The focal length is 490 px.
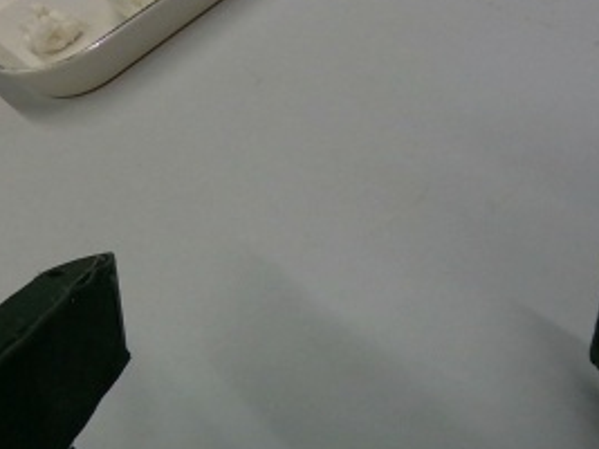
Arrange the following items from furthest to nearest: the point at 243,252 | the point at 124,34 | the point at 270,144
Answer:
the point at 124,34 → the point at 270,144 → the point at 243,252

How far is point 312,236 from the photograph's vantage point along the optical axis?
13.3 centimetres

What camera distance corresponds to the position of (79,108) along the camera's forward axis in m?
0.188

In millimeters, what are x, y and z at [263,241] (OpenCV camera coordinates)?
(-10, 5, 135)

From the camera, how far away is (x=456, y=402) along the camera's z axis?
0.101 m

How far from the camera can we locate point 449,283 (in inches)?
4.61

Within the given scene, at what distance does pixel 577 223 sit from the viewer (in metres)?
0.119

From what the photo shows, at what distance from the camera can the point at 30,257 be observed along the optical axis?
14.9cm

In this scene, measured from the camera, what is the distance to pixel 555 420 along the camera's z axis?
0.313 feet

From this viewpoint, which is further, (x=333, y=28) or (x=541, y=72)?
(x=333, y=28)

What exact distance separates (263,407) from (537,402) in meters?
0.058

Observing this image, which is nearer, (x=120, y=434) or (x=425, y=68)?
(x=120, y=434)

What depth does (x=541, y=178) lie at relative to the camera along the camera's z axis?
0.129 meters

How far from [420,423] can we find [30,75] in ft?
0.570

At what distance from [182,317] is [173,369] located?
14 mm

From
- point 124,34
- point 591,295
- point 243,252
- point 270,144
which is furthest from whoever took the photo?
point 124,34

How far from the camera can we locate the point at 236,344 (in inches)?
4.69

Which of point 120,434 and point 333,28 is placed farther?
point 333,28

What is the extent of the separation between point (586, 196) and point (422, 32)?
8.4cm

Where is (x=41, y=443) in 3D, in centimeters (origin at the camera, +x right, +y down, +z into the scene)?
(-3.5, 3.0, 6.5)

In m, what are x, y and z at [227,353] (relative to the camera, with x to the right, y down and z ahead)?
(-0.017, 0.031, 0.118)

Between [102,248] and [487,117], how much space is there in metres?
0.121

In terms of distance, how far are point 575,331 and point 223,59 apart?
149 mm
